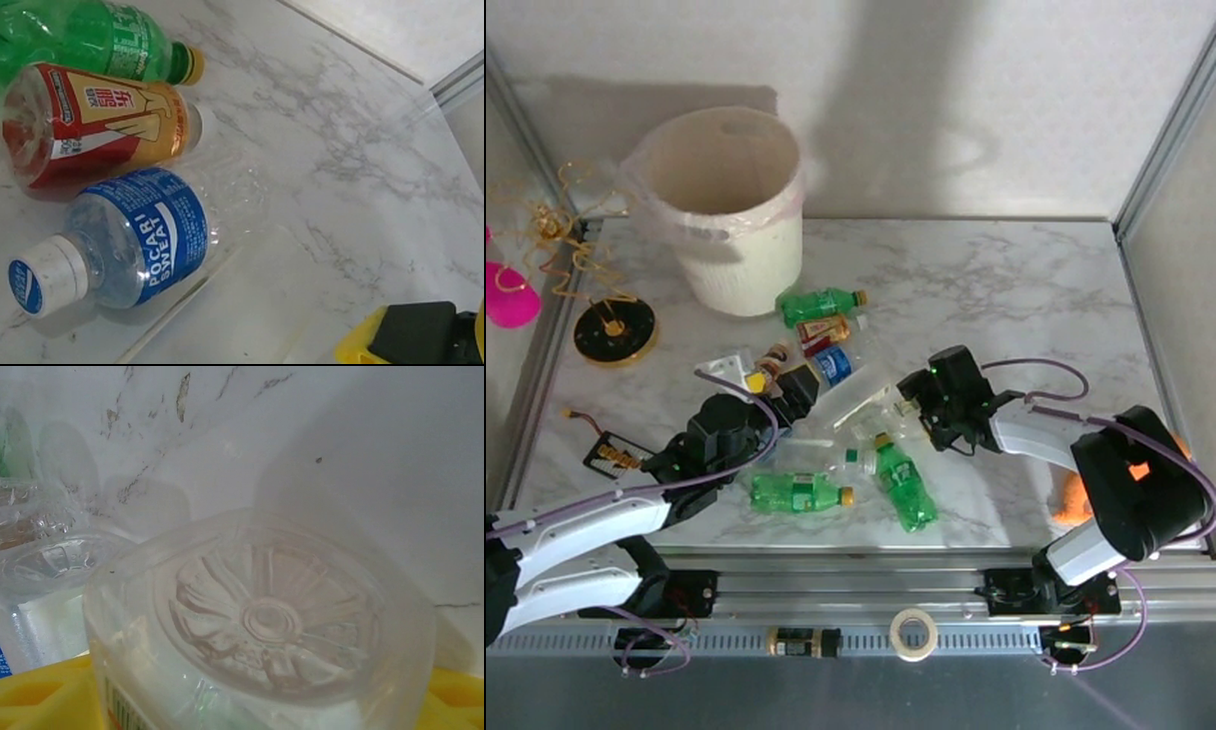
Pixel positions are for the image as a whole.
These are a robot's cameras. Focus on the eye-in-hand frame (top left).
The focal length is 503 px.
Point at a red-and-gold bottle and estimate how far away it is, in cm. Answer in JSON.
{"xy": [101, 127], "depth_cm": 25.8}
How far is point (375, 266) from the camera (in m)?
0.446
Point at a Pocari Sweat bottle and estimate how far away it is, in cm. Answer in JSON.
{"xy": [127, 242], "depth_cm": 22.5}
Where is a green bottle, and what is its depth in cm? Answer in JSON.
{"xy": [68, 36], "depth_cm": 28.3}
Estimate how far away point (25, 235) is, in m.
0.259
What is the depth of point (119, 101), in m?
0.271
